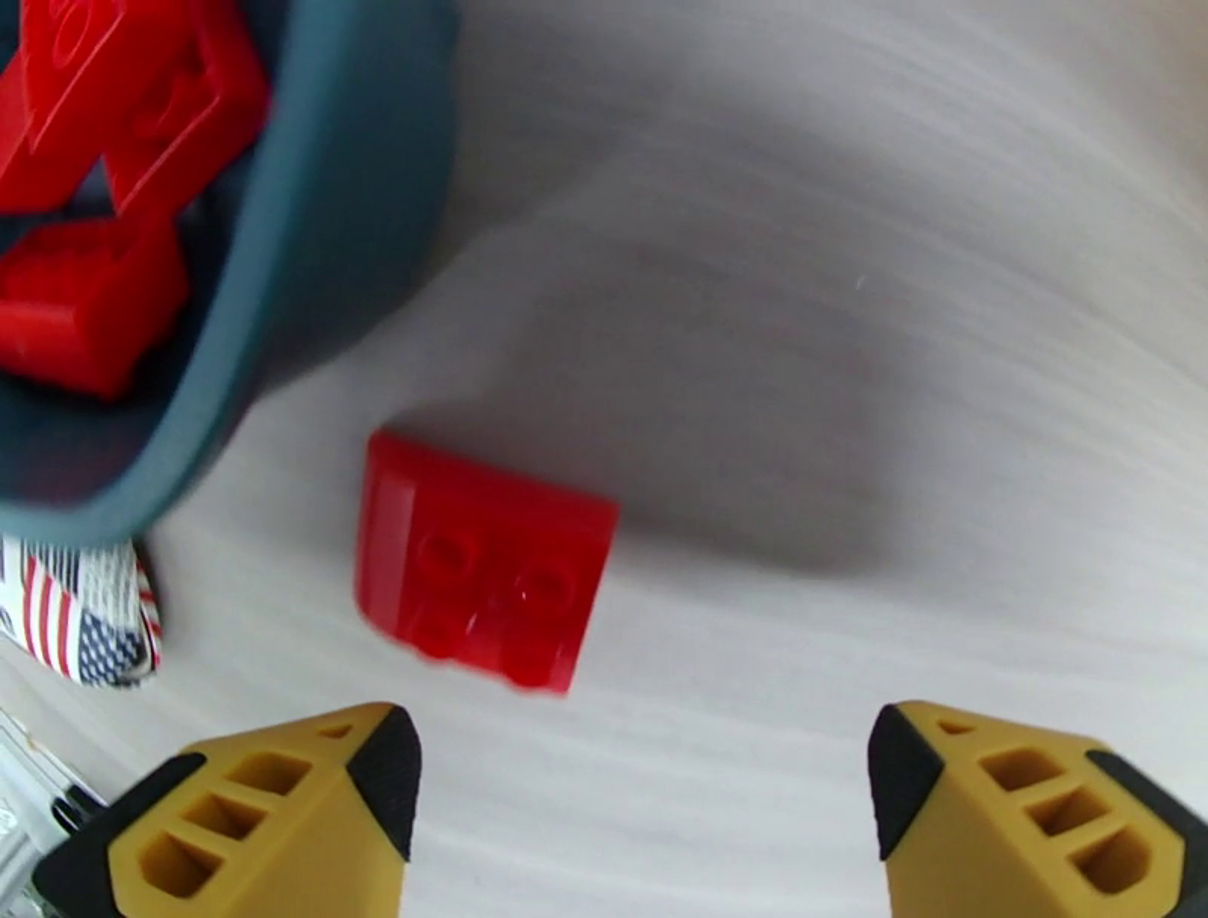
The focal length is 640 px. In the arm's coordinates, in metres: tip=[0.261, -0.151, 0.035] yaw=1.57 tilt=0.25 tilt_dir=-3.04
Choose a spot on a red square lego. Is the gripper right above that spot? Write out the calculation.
Red square lego: pixel (203, 112)
Where the gripper would land: (639, 656)
Error right in the image ≈ -0.074 m
Error up in the image ≈ 0.103 m
Image right, in the arm's axes = (cos(yaw), sin(yaw)) = (cos(1.57), sin(1.57)) = (0.001, 1.000)
Image up, in the arm's axes = (-sin(yaw), cos(yaw)) = (-1.000, 0.001)
Move = error right × image right + error up × image up = -0.074 × (0.001, 1.000) + 0.103 × (-1.000, 0.001) = (-0.103, -0.074) m
Target = tip + move = (0.261, -0.151) + (-0.103, -0.074) = (0.158, -0.225) m
Distance to move = √((-0.103)² + (-0.074)²) = 0.127 m
Lined up (within 0.02 m)? 0.127 ≥ 0.02, so no
